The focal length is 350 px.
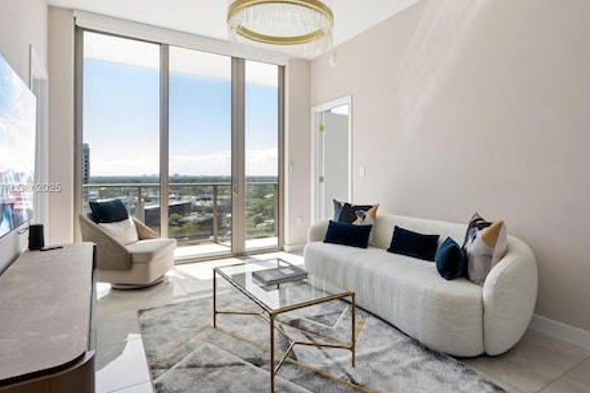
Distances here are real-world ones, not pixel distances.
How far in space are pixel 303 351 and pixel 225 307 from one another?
102 centimetres

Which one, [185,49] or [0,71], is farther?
[185,49]

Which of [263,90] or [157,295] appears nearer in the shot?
[157,295]

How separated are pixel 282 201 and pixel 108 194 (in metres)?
2.37

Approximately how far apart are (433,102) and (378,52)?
1144 mm

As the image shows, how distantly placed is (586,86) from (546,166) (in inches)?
23.8

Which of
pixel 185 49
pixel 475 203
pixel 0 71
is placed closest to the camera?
pixel 0 71

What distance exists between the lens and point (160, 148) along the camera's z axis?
465 cm

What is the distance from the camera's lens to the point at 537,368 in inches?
84.3

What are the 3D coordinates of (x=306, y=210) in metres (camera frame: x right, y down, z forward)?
(0.20, 0.21, 5.63)

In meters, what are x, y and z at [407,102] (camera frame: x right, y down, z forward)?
(1.25, -1.04, 3.81)

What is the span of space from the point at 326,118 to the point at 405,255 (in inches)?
119

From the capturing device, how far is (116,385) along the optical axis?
2.06m

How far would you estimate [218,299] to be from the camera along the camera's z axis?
3.38 meters

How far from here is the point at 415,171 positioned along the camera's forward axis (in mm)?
3743

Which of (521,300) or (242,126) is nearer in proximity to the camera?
(521,300)

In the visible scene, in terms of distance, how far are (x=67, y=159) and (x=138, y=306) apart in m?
1.95

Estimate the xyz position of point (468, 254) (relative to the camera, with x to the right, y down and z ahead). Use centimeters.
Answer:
(127, 42, 251)

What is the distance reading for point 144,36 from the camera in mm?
4428

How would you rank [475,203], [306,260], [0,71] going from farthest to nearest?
[306,260] → [475,203] → [0,71]

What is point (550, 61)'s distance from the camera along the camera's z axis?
8.33 ft

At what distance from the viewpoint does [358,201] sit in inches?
183

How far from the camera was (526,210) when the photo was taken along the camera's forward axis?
8.92 ft
